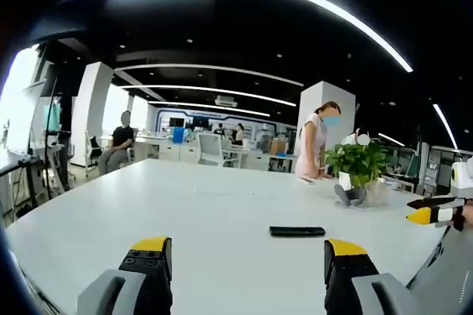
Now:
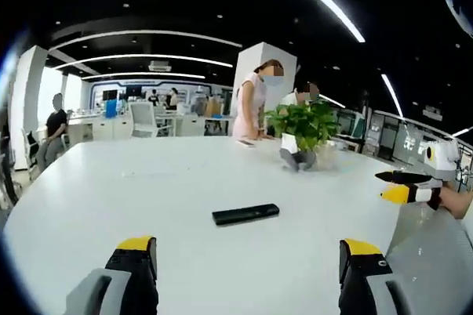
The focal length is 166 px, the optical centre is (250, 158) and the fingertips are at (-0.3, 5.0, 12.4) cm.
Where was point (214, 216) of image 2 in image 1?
[271, 229]
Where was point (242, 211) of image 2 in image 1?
[294, 229]
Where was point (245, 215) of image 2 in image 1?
[296, 232]
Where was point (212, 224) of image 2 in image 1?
[267, 236]
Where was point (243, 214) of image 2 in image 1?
[294, 231]
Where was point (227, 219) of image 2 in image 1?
[281, 233]
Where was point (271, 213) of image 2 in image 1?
[318, 234]
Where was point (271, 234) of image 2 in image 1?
[315, 249]
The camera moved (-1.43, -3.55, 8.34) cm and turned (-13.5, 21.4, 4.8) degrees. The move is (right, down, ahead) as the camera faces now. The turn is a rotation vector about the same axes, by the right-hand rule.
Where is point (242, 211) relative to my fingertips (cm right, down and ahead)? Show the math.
Match in image 1: (294, 229)
Lens distortion: too large to triangulate
Estimated depth ≈ 35.3 cm
Right of the camera ≈ -1.7 cm
Down from the camera ≈ 11.7 cm
Offset = (right, down, depth) - fingertips = (-1.7, 11.7, 35.3) - (-0.3, 5.0, 12.4) = (-1.4, 6.7, 22.9) cm
If I closed now, would that point be between the fingertips? no
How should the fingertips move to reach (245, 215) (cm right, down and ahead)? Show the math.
Match in image 1: (296, 232)
Lens distortion: too large to triangulate
Estimated depth ≈ 34.2 cm
Right of the camera ≈ -1.0 cm
Down from the camera ≈ 12.2 cm
Offset = (right, down, depth) - fingertips = (-1.0, 12.2, 34.2) - (-0.3, 5.0, 12.4) = (-0.7, 7.2, 21.8) cm
If I closed now, would that point be between the fingertips? no
